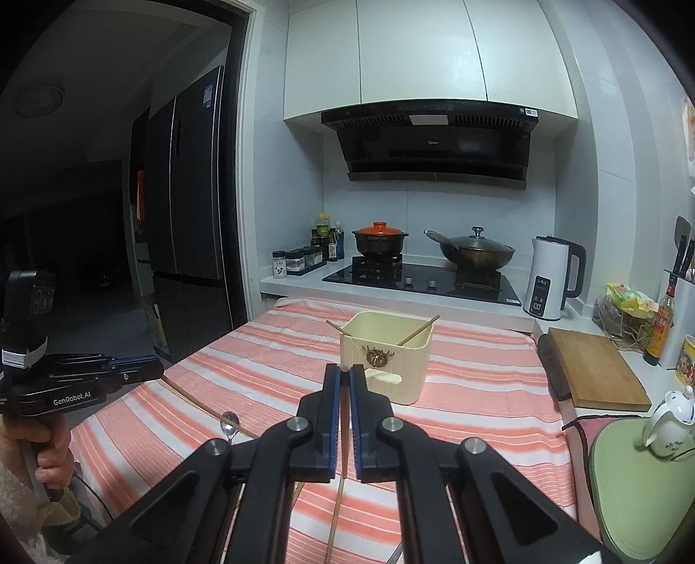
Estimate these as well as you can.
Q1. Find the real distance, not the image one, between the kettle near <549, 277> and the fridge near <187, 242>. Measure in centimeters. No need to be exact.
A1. The distance from the kettle near <549, 277> to the fridge near <187, 242> is 151 cm.

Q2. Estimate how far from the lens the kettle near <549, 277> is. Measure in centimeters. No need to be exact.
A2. The kettle near <549, 277> sits 61 cm from the camera.

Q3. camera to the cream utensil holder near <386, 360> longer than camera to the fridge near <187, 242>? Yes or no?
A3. no

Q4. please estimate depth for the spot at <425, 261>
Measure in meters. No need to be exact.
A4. The spot at <425, 261> appears at a camera distance of 1.31 m.

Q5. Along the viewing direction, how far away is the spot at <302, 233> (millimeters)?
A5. Relative to the camera, the spot at <302, 233> sits at a depth of 1311 mm.

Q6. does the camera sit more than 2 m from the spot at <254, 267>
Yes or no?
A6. no

